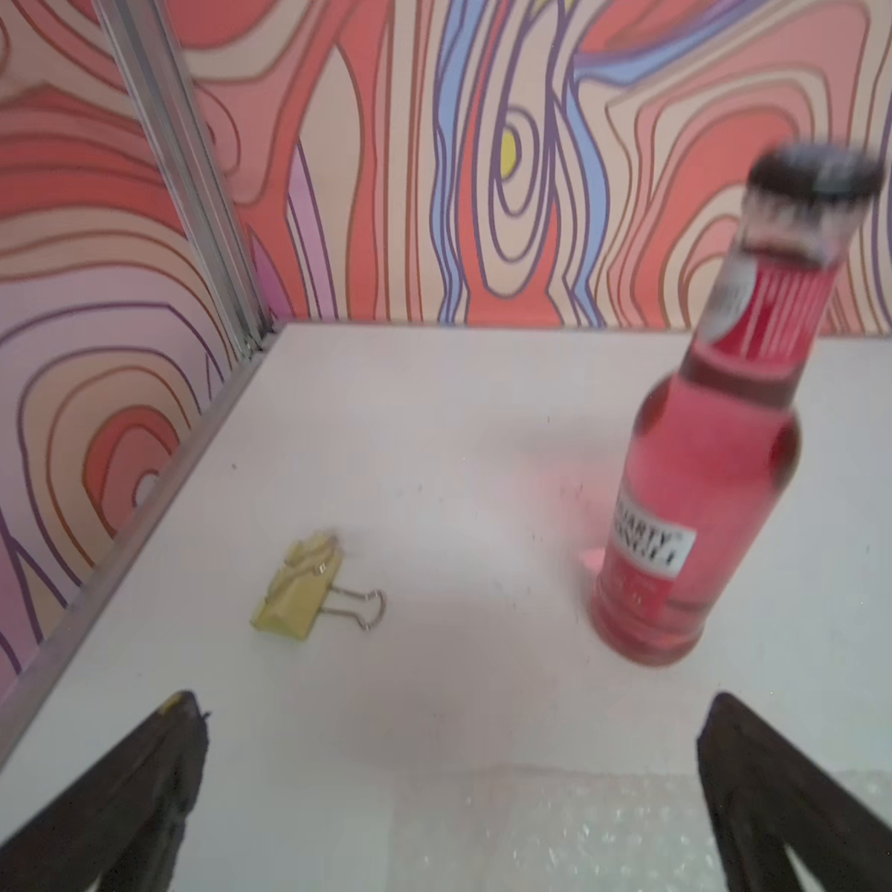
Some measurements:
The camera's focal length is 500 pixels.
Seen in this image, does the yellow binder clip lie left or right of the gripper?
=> left
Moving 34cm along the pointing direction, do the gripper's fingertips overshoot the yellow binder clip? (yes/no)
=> yes
